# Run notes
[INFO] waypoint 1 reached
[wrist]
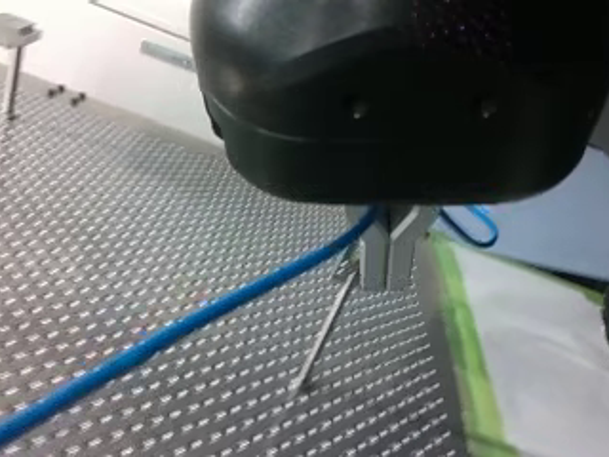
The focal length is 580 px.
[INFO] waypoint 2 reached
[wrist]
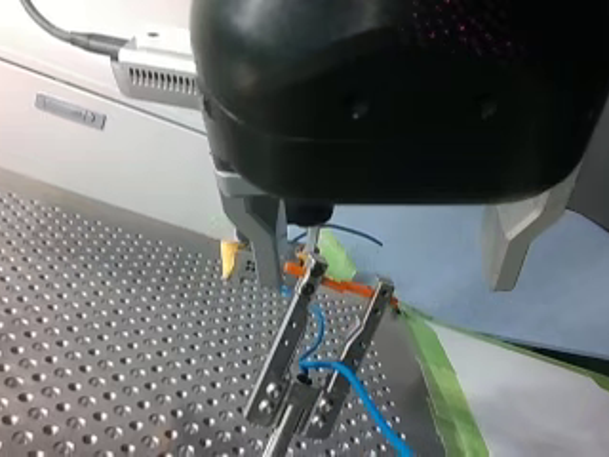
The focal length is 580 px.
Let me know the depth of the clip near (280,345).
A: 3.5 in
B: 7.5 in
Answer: B
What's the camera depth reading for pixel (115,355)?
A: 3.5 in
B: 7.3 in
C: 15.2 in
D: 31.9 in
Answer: C
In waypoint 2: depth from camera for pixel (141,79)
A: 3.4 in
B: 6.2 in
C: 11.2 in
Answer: C
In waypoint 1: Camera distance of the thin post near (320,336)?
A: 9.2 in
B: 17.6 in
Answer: B
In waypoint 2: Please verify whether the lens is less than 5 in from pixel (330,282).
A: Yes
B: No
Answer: B
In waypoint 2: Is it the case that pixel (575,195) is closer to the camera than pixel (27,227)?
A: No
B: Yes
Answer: A
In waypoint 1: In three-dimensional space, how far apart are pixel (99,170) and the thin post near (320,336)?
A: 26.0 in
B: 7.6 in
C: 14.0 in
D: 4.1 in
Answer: C
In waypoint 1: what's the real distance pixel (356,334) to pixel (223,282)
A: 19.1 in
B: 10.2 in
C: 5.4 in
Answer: C
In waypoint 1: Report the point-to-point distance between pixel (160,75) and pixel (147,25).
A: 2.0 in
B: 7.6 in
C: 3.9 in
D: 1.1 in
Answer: C
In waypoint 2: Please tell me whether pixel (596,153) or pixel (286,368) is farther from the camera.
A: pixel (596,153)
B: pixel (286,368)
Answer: A
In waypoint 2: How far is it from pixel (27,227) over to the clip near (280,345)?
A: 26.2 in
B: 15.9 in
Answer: B
